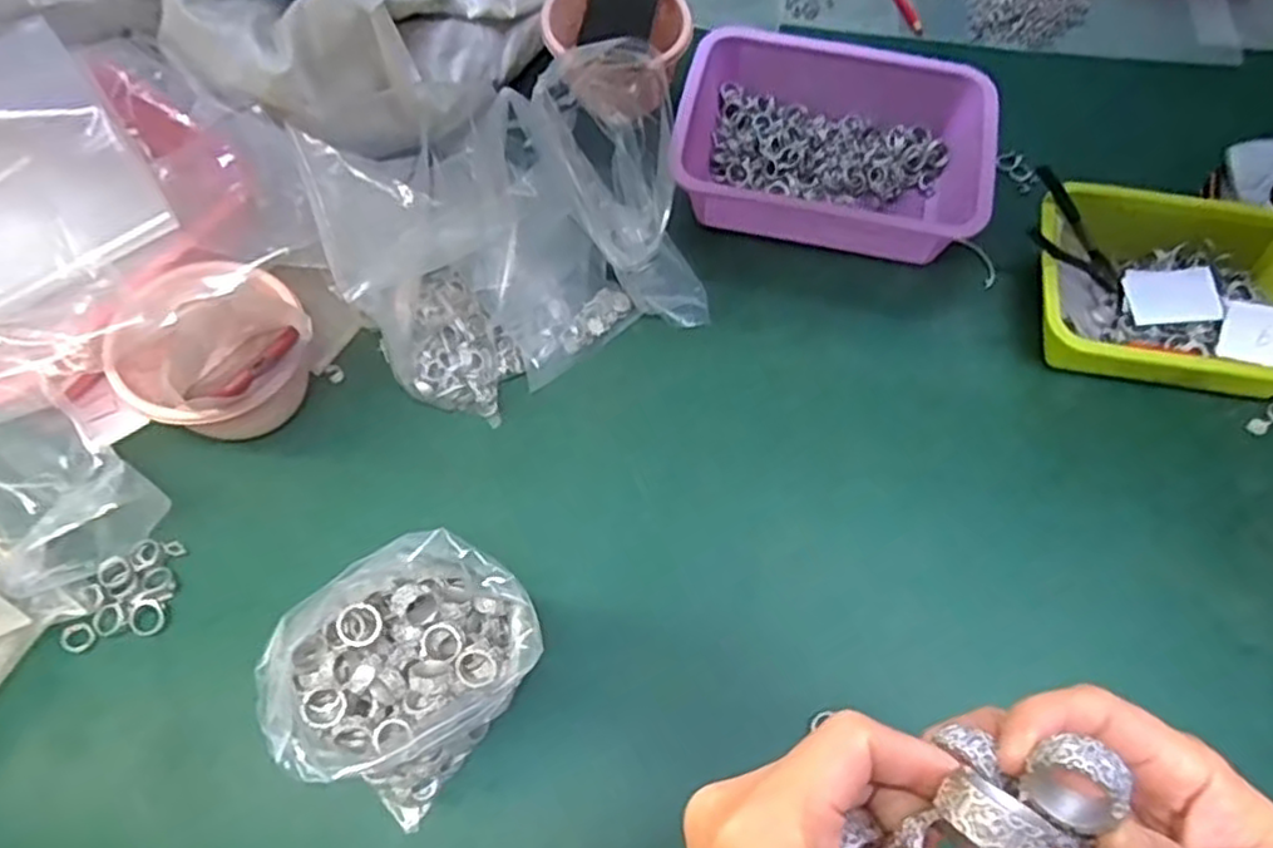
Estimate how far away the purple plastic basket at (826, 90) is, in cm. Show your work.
Edges: (675, 117), (995, 175)
Real size ≈ 33.4 cm
Size in the image = √((995 - 675)² + (175 - 117)²) = 325 px
Focal length ≈ 790 px
Distance = focal length · real size / size in the image = 790 · 33.4 / 325 = 81.2 cm
